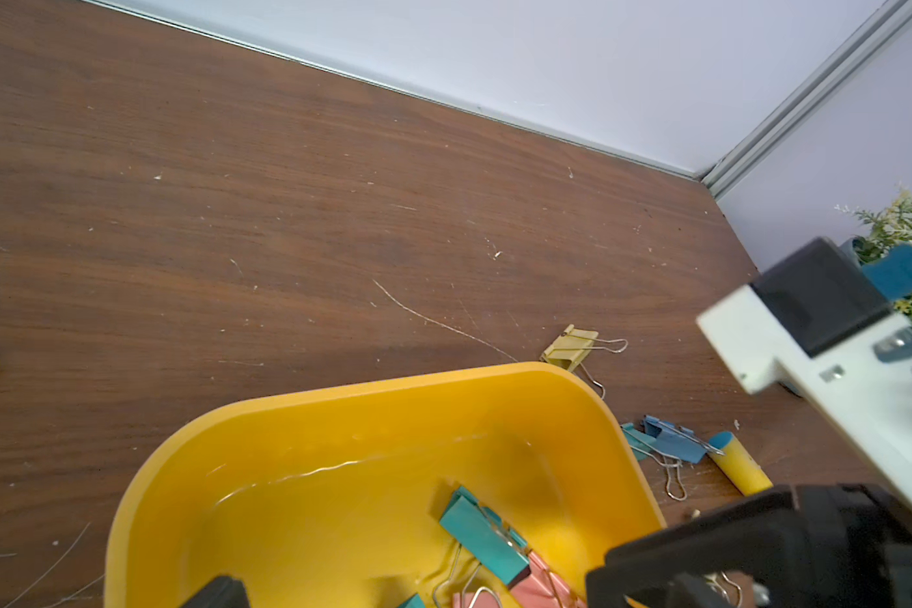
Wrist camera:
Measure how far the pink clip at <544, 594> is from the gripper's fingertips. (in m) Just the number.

0.184

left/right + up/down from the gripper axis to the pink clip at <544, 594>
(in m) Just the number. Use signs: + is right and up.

[0.052, -0.147]

